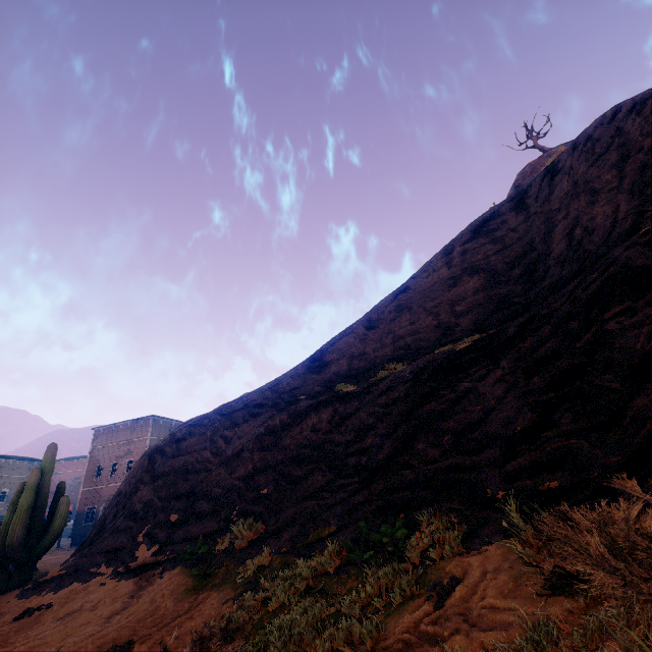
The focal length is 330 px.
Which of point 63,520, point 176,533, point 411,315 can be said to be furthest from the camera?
point 411,315

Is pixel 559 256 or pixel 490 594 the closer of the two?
pixel 490 594

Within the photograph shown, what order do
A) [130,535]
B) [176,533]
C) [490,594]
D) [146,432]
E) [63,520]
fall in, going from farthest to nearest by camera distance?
[146,432], [63,520], [130,535], [176,533], [490,594]

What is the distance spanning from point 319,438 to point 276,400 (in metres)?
4.40

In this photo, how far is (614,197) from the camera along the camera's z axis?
807cm

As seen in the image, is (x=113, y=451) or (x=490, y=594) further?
(x=113, y=451)

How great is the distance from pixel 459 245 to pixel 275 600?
13810 millimetres

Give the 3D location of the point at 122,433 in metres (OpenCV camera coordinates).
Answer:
(-21.55, 11.39, 34.56)

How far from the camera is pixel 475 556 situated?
3363 millimetres

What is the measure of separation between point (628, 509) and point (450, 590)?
1.70 metres

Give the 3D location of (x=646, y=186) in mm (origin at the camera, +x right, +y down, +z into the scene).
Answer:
(7141, -3099, 7266)

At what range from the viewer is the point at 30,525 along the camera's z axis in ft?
32.9

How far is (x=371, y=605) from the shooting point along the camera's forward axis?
11.3ft

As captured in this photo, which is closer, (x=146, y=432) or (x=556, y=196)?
(x=556, y=196)

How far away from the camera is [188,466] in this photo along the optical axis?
11898 millimetres

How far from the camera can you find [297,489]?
26.8 feet

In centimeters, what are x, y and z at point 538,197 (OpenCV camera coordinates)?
(780, -473, 1197)

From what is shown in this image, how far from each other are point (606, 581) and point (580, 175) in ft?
38.7

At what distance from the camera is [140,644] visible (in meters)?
4.46

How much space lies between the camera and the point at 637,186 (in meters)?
7.51

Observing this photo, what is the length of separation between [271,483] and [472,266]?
10677 mm

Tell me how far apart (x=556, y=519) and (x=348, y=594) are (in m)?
2.75

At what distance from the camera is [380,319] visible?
50.3 feet
